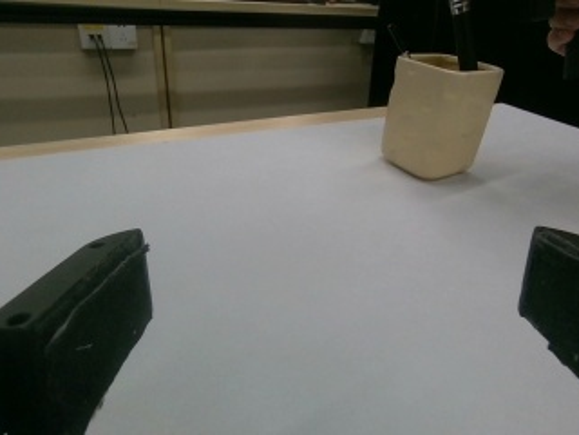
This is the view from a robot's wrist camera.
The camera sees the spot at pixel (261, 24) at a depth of 114.0 centimetres.
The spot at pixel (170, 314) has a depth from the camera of 22.6 centimetres.
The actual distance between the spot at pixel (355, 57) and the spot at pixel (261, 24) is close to 79.8 centimetres.
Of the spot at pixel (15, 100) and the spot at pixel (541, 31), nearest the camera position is the spot at pixel (541, 31).
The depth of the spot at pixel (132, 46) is 131.2 centimetres.
